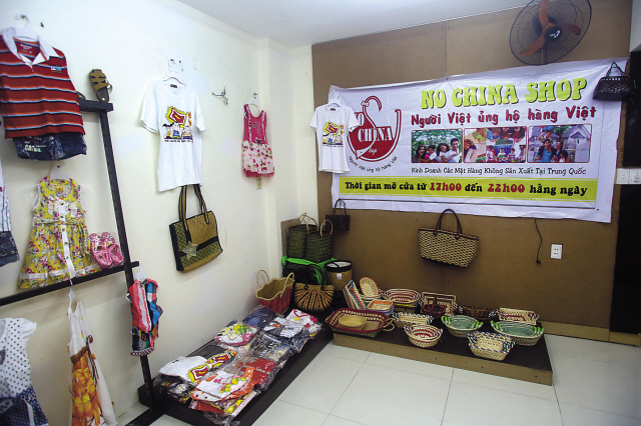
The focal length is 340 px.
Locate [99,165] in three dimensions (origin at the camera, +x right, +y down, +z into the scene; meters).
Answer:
(-1.30, -0.28, 2.01)

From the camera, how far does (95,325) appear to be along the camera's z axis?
2.02 metres

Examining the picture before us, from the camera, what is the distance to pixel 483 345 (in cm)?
257

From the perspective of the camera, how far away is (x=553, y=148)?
2783 mm

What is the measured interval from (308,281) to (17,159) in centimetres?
242

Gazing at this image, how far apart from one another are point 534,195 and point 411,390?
6.17ft

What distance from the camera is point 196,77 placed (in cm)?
267

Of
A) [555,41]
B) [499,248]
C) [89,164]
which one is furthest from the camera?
[499,248]

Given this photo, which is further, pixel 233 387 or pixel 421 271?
pixel 421 271

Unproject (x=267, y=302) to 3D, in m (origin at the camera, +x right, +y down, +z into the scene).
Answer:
(-0.47, 0.80, 3.06)

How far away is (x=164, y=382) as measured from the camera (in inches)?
86.9

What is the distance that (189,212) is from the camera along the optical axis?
8.64ft

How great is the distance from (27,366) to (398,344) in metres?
2.29

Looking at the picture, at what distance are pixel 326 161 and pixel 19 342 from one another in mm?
2713

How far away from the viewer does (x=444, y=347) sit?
2.64 m

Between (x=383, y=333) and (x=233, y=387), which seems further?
(x=383, y=333)

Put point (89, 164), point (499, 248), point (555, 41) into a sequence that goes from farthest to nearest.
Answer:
point (499, 248)
point (555, 41)
point (89, 164)

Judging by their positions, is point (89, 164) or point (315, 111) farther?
point (315, 111)

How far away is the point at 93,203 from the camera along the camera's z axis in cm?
199

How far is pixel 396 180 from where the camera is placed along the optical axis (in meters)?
3.36

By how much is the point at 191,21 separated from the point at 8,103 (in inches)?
60.4

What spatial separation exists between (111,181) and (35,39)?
0.72 metres

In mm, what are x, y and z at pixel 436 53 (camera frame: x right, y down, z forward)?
(1045, -1443, 3086)
